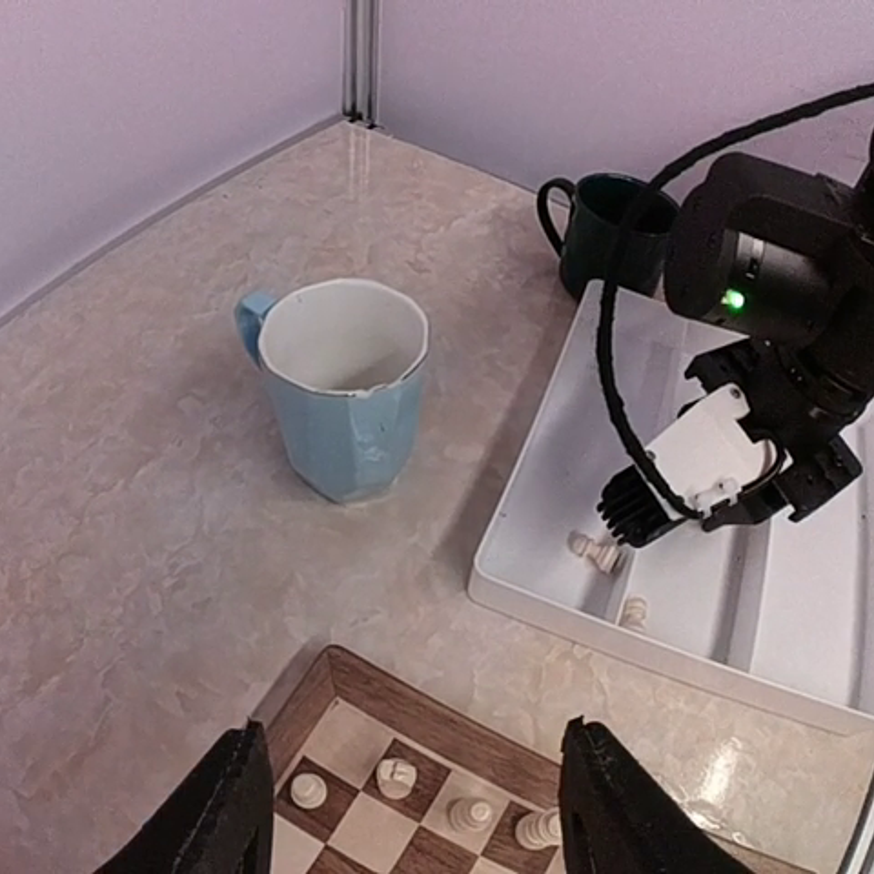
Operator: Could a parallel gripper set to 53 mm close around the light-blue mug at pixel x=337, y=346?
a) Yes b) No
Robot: b
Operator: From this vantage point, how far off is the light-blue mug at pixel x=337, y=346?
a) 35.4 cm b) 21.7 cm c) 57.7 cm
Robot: a
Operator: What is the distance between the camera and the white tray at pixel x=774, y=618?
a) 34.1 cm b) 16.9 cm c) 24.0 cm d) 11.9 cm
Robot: a
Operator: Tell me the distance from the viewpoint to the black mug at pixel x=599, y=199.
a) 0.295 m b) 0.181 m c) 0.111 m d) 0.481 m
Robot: d
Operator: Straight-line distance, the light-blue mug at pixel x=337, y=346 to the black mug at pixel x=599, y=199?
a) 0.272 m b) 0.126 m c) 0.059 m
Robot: a
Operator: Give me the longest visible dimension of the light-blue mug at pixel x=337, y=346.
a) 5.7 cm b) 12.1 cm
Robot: b
